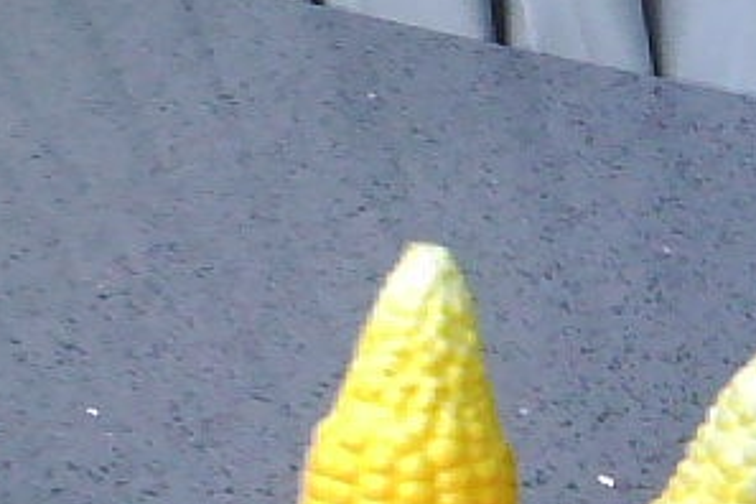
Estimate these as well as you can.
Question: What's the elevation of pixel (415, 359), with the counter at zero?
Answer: 19.3 cm

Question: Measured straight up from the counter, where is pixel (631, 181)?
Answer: 0.0 cm

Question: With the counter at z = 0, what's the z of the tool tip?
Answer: 24.1 cm

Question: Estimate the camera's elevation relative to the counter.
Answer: 34.7 cm

